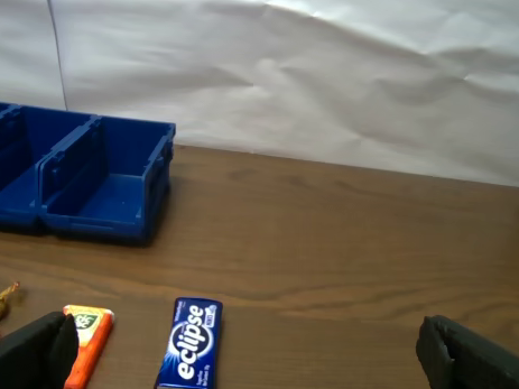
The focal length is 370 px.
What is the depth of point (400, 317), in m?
0.342
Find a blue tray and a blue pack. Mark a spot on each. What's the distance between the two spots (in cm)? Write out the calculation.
Blue tray: at (25, 165), depth: about 47.3 cm
Blue pack: at (187, 373), depth: about 24.2 cm
Gap in the image plane: about 29.8 cm
Depth gap = 47.3 - 24.2 = 23.1 cm
Distance = sqrt(gap in the image plane^2 + depth gap^2) = sqrt(29.8^2 + 23.1^2) = 37.7 cm
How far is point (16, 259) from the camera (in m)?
0.344
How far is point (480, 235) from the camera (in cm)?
49.1
